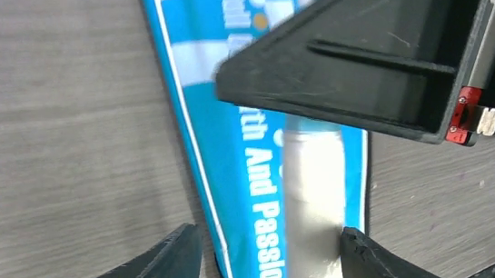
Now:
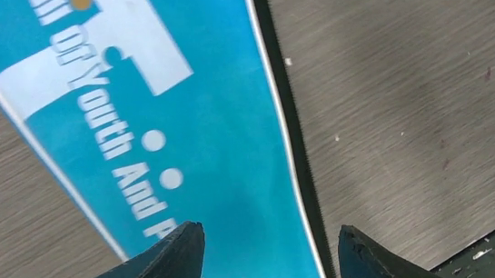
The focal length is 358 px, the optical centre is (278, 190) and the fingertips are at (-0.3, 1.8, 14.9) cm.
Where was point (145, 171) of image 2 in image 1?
[269, 158]
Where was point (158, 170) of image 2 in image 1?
[279, 160]
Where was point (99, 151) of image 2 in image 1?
[240, 131]
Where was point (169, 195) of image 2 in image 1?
[280, 182]
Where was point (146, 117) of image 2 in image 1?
[281, 119]
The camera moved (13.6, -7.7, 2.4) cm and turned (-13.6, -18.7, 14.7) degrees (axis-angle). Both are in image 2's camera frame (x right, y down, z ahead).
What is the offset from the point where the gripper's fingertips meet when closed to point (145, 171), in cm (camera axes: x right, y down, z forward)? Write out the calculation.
Same point in image 1: (269, 158)
Lens distortion: small
Without the rotation = (269, 158) rotated by (13.6, 18.7, -14.7) degrees = (371, 53)
Disparity in x = 371 - 145 = 226 px
Pixels from centre = 371 - 278 = 93 px
Depth = (focal length * move right - pixels from centre * move ahead) / disparity = (358 * 13.6 - 93 * 2.4) / 226 = (4868.8 - 223.2) / 226 = 4645.6 / 226 = 20.6 cm
Right of the camera = (x - centre x) * depth / focal length = (145 - 278) * 20.6 / 358 = -7.7 cm
Down from the camera = (y - centre y) * depth / focal length = (171 - 190) * 20.6 / 358 = -1.1 cm
Offset = (right, down, depth) - fingertips = (-7.7, -1.1, 20.6) - (-0.3, 1.8, 14.9) = (-7.4, -2.9, 5.7) cm
Between the fingers? no
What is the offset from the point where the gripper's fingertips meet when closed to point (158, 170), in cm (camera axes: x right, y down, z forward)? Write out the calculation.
Same point in image 1: (279, 160)
Lens distortion: small
Without the rotation = (279, 160) rotated by (13.6, 18.7, -14.7) degrees = (382, 52)
Disparity in x = 382 - 158 = 224 px
Pixels from centre = 382 - 278 = 104 px
Depth = (focal length * move right - pixels from centre * move ahead) / disparity = (358 * 13.6 - 104 * 2.4) / 224 = (4868.8 - 249.6) / 224 = 4619.2 / 224 = 20.6 cm
Right of the camera = (x - centre x) * depth / focal length = (158 - 278) * 20.6 / 358 = -6.9 cm
Down from the camera = (y - centre y) * depth / focal length = (170 - 190) * 20.6 / 358 = -1.2 cm
Offset = (right, down, depth) - fingertips = (-6.9, -1.2, 20.6) - (-0.3, 1.8, 14.9) = (-6.6, -3.0, 5.7) cm
Between the fingers? no
